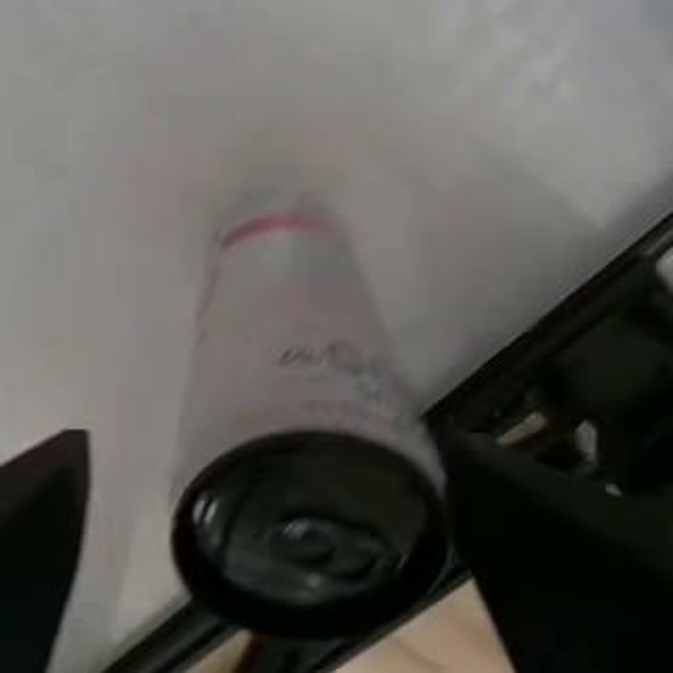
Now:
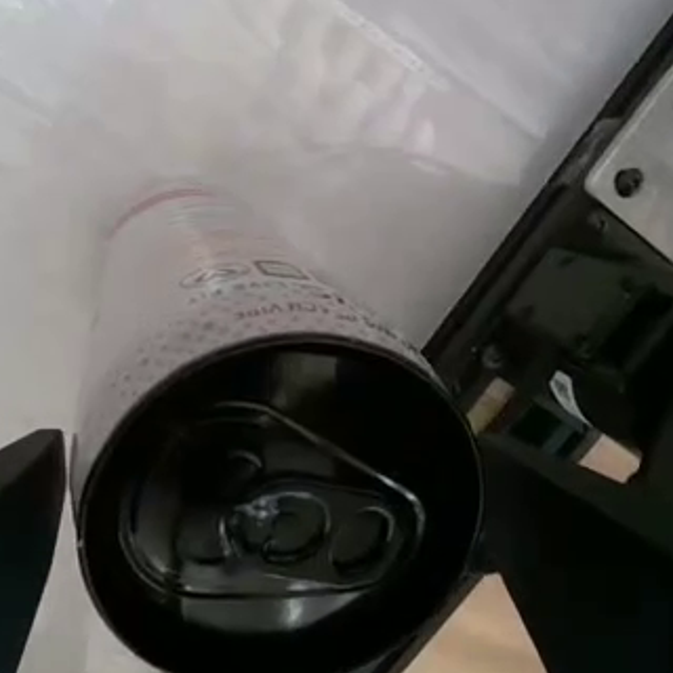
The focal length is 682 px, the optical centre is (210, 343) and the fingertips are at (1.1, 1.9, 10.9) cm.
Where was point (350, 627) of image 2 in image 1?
[341, 612]
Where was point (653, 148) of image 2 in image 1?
out of view
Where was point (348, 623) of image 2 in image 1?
[340, 609]
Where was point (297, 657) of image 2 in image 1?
[301, 621]
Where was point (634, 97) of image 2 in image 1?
out of view
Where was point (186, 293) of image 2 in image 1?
[273, 368]
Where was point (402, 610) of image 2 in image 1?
[372, 612]
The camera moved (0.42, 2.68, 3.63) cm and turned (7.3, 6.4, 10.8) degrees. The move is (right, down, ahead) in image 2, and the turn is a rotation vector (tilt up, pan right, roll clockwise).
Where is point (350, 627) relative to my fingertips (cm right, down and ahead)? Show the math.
Same point in image 1: (341, 612)
Lens distortion: small
Without the rotation = (341, 612) rotated by (-7.3, -6.4, -10.8) degrees = (327, 687)
Parallax in y = 687 - 627 = 60 px
Pixels from centre = 687 - 343 = 344 px
Depth = (focal length · move down - pixels from centre · move ahead) / parallax = (682 · 2.68 - 344 · 3.63) / 60 = (1827.76 - 1248.72) / 60 = 579.04 / 60 = 9.7 cm
Right of the camera = (x - centre x) · depth / focal length = (350 - 210) · 9.7 / 682 = 2.0 cm
Down from the camera = (y - centre y) · depth / focal length = (627 - 343) · 9.7 / 682 = 4.0 cm
Offset = (right, down, depth) - fingertips = (2.0, 4.0, 9.7) - (1.1, 1.9, 10.9) = (0.9, 2.1, -1.2) cm
Between the fingers? maybe
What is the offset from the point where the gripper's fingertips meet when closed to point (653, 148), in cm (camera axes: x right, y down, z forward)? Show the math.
Same point in image 1: out of view, so can't triangulate
Depth ≈ 20.2 cm
Right of the camera ≈ 13.3 cm
Down from the camera ≈ -5.8 cm
Offset = (right, down, depth) - fingertips = (13.3, -5.8, 20.2) - (1.1, 1.9, 10.9) = (12.2, -7.7, 9.3) cm
Between the fingers? no
